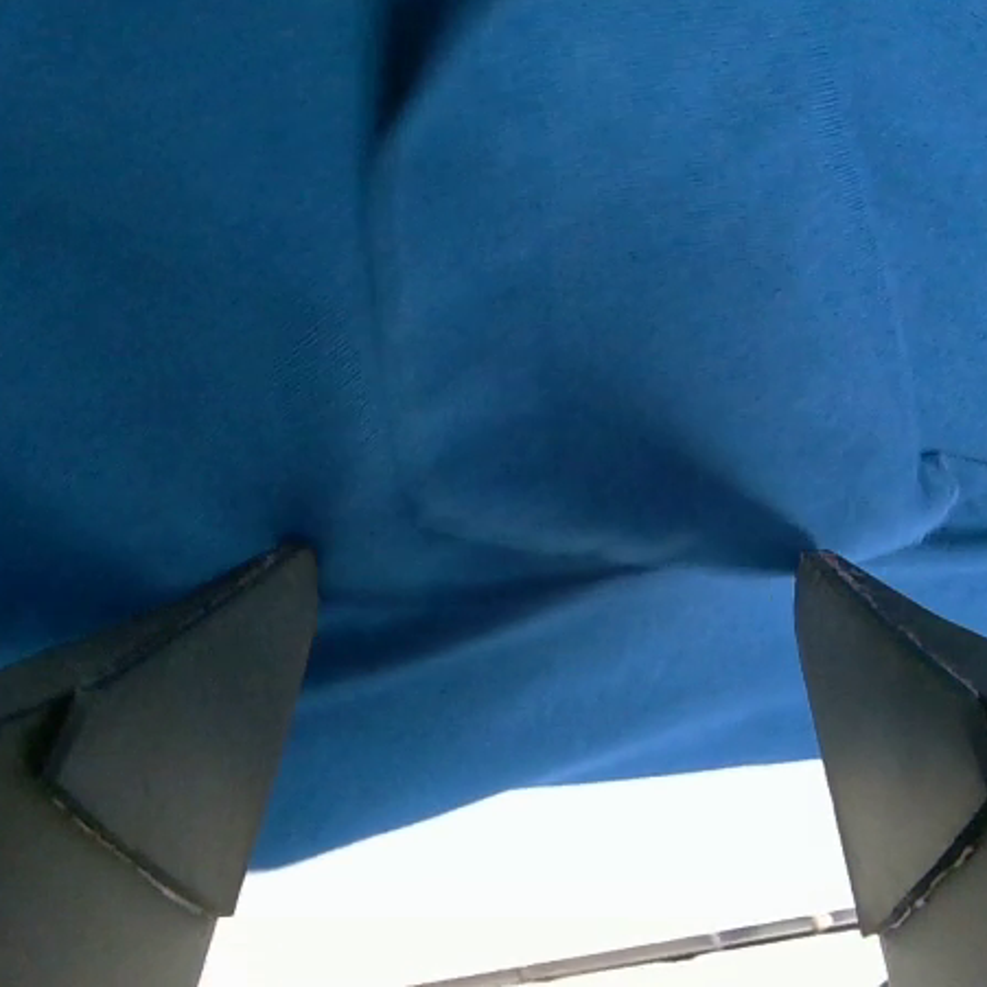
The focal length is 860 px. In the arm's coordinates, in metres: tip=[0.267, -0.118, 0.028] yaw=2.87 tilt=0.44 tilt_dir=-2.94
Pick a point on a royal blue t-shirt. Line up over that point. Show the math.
Royal blue t-shirt: at (622, 265)
Going straight down, the gripper lands at: (545, 557)
Gap right in the image ~ 0.016 m
Gap up in the image ~ 0.049 m
Image right, in the arm's axes = (cos(yaw), sin(yaw)) = (cos(2.87), sin(2.87)) = (-0.963, 0.268)
Image up, in the arm's axes = (-sin(yaw), cos(yaw)) = (-0.268, -0.963)
Move = gap right * image right + gap up * image up = 0.016 * (-0.963, 0.268) + 0.049 * (-0.268, -0.963) = (-0.029, -0.043) m
Goal = tip + move = (0.267, -0.118) + (-0.029, -0.043) = (0.238, -0.161) m
Length of the move = sqrt((-0.029)**2 + (-0.043)**2) = 0.052 m
Lined up before moving (within 0.02 m)? 0.052 >= 0.02, so no
